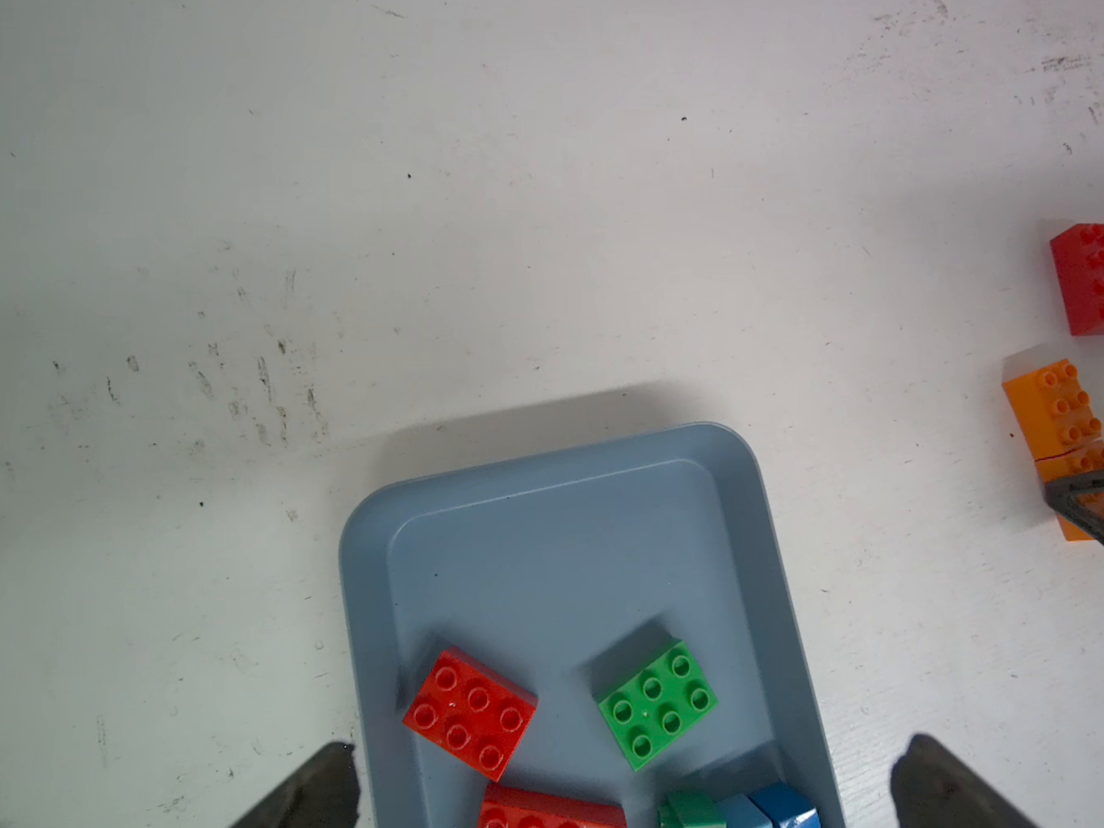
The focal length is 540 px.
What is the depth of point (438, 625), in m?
0.26
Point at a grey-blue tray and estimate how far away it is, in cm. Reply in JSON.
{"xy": [556, 560], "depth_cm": 27.1}
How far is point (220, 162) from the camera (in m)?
0.28
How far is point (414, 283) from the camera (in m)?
0.28
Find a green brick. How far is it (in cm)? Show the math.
Location: (665, 698)
Edge pixels: (615, 738), (701, 672)
Size in pixels = sqrt((701 - 615)^2 + (738 - 672)^2) = 108 px
Actual size: about 4.7 cm
Distance from the camera = focal length * actual size / size in pixels = 540 * 4.7 / 108 = 23.5 cm
